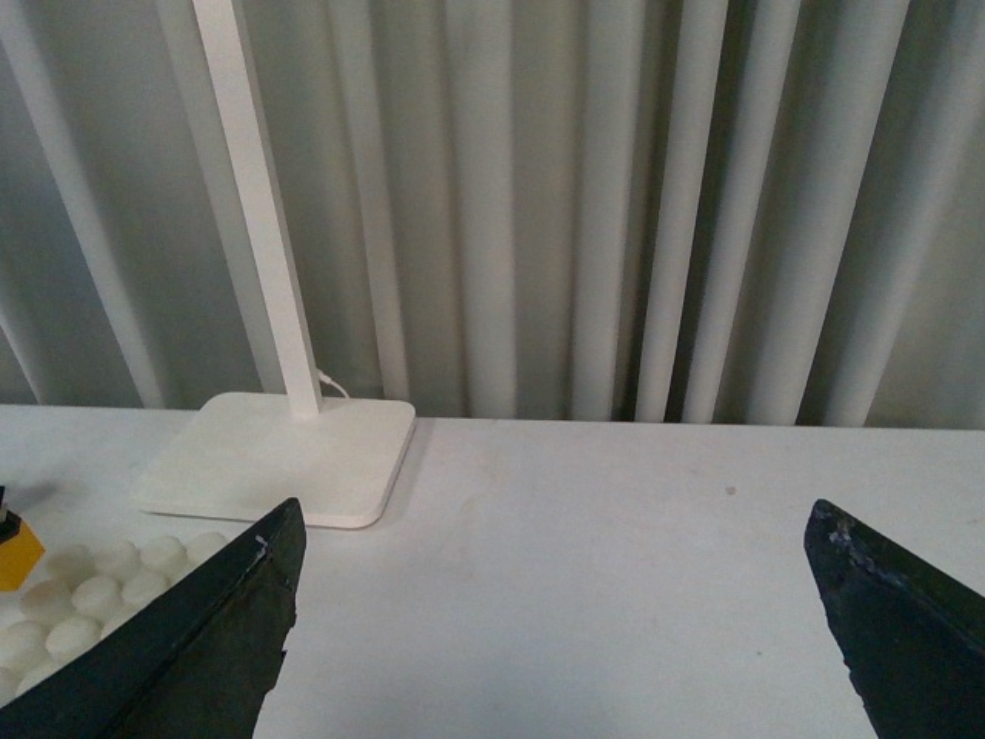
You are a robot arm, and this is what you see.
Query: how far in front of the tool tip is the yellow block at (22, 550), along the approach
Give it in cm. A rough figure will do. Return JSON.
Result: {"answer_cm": 20}
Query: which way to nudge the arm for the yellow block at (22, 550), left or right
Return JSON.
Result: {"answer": "left"}
